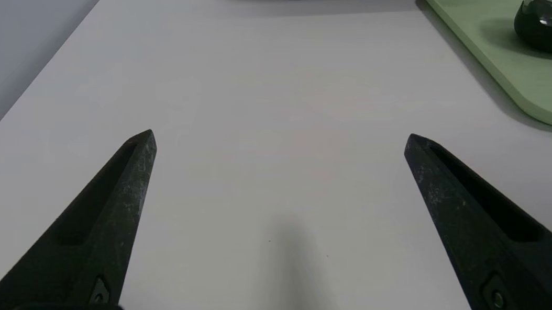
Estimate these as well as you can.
Which is farther from the spot the photo was taken from, the spot at pixel (x=99, y=183) or the spot at pixel (x=8, y=266)?
=> the spot at pixel (x=8, y=266)
Which is farther out, the spot at pixel (x=451, y=245) or the spot at pixel (x=21, y=170)?
=> the spot at pixel (x=21, y=170)
Which object, the spot at pixel (x=426, y=300) or the spot at pixel (x=446, y=194), has more distance to the camera?
=> the spot at pixel (x=426, y=300)
Work out how far the spot at pixel (x=61, y=58) is from the camera's viewpoint. No need to be exact.
=> ~343 millimeters
